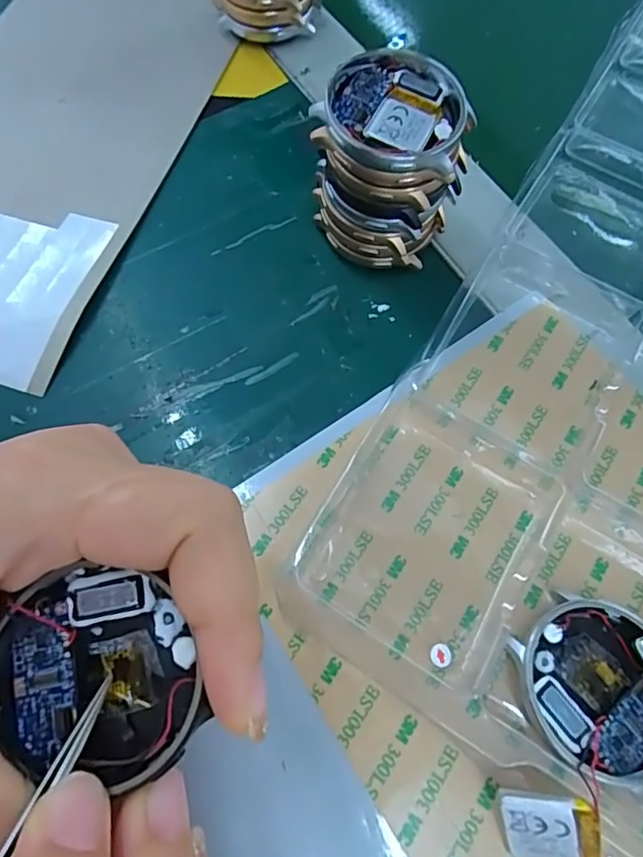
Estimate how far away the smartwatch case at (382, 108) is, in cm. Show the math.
Endpoints: (310, 116), (475, 117)
Physical size ≈ 5.3 cm
Apparent size = √((475 - 310)² + (117 - 116)²) = 165 px
Focal length ≈ 570 px
Distance = focal length · physical size / apparent size = 570 · 5.3 / 165 = 18.3 cm
